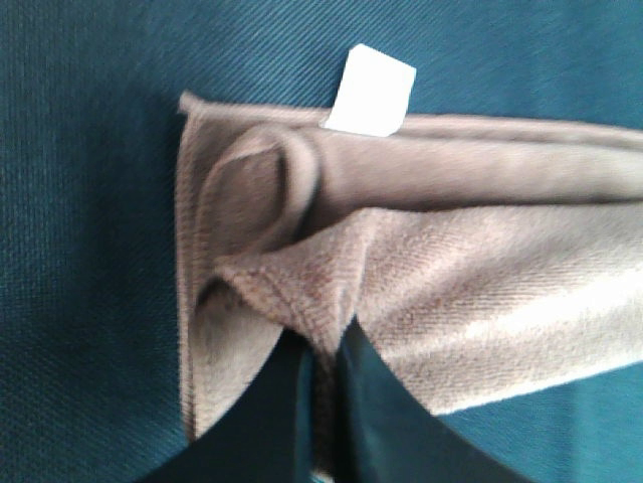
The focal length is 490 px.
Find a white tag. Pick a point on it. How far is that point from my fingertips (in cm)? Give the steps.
Where the fingertips would meet: pixel (319, 349), depth ≈ 12.1 cm
White tag: pixel (369, 91), depth ≈ 17.9 cm
Forward = object depth − fingertip depth = 17.9 − 12.1 = 5.8 cm
Right of the fingertips ≈ 1.8 cm
Down from the fingertips ≈ -7.8 cm
Total distance = √(forward² + right² + down²) = √(5.8² + 1.8² + (-7.8)²) = 9.9 cm
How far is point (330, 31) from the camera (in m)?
0.173
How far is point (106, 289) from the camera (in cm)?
14.4
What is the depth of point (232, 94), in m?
0.159
